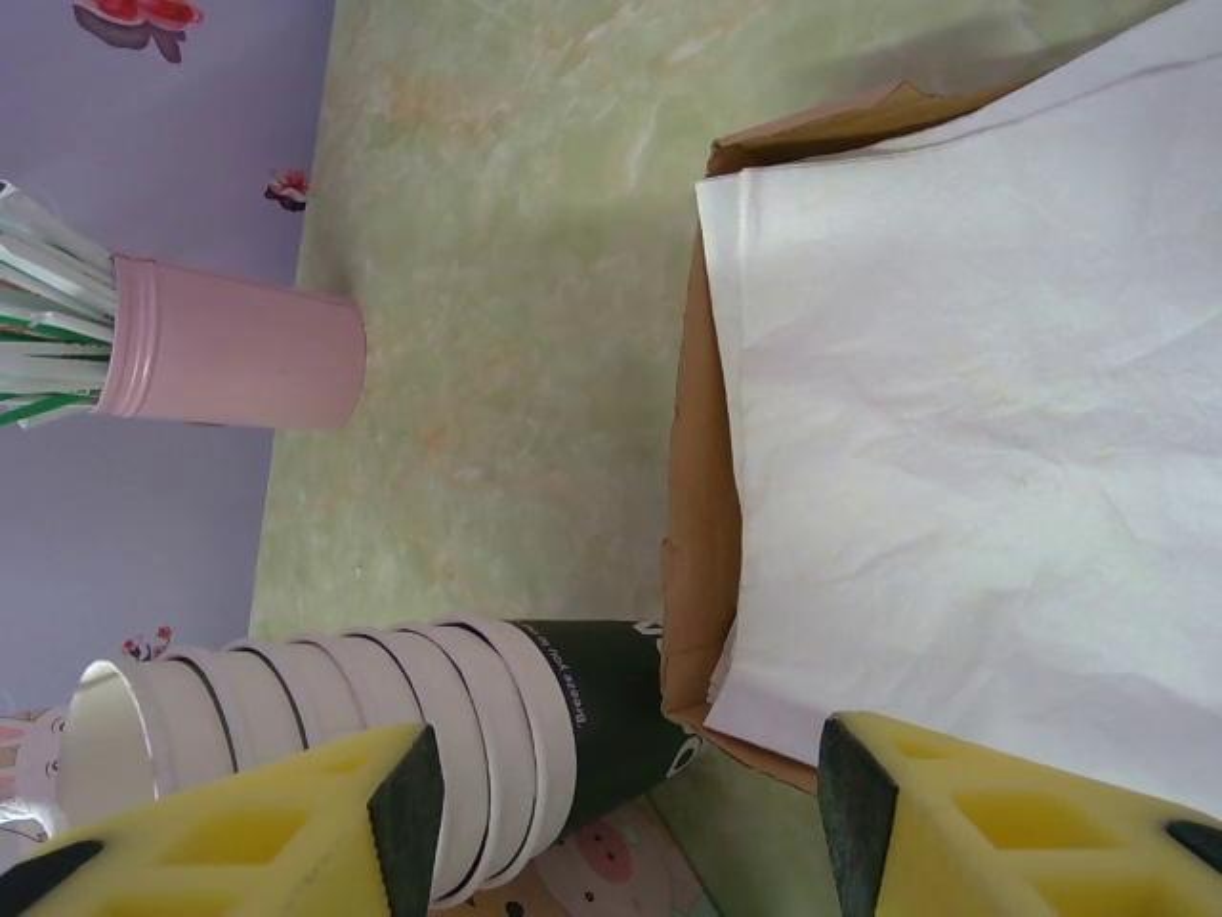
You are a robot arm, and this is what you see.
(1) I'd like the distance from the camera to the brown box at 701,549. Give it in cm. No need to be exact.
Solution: 27cm
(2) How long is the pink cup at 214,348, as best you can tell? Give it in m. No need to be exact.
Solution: 0.15m
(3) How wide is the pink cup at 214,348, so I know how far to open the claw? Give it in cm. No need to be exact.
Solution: 10cm
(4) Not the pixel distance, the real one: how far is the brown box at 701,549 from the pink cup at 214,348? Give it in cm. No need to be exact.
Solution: 36cm
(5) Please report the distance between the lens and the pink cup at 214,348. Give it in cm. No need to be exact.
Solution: 47cm
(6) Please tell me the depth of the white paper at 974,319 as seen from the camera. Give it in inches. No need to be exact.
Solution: 8in
